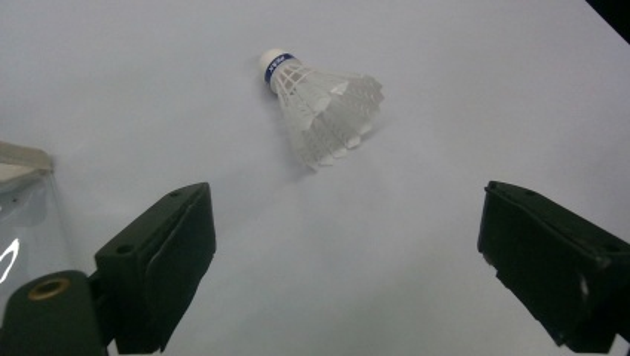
Prompt: For this image, determine the depth of the shuttlecock near (x=323, y=107). (in m) Digits only.
Response: 0.160

Prompt: For this image, determine the depth of pixel (x=247, y=214). (in m) Digits only.
Response: 0.186

Prompt: For this image, determine the depth of pixel (x=568, y=281). (in m) Digits only.
Response: 0.066

